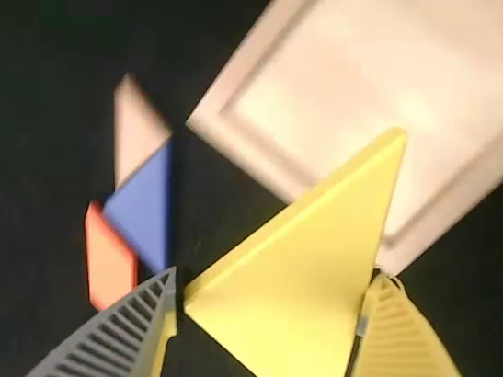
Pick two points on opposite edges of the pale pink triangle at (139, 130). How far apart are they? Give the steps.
True size: about 2.7 cm
Endpoints: (115, 131), (169, 130)
Apparent size = sqrt((169 - 115)^2 + (131 - 130)^2) = 54 px
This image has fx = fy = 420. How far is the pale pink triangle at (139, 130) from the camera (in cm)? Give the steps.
Distance = focal length * true size / apparent size = 420 * 2.7 / 54 = 21.0 cm
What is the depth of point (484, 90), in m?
0.169
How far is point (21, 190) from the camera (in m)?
0.231
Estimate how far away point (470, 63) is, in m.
0.168
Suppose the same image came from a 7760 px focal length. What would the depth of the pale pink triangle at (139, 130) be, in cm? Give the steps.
Distance = focal length * true size / apparent size = 7760 * 2.7 / 54 = 388.0 cm
